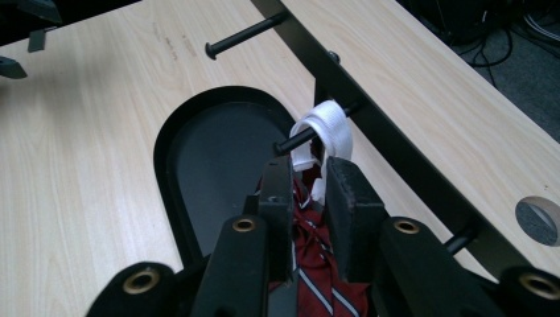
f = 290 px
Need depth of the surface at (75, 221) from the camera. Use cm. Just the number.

29.9

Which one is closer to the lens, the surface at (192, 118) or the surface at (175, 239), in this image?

surface at (175, 239)

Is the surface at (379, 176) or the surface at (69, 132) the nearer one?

surface at (379, 176)

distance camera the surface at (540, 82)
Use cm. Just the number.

118.1

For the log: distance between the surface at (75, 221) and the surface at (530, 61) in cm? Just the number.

167.3

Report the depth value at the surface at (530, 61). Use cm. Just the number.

123.5

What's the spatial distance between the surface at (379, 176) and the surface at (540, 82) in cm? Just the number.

135.1

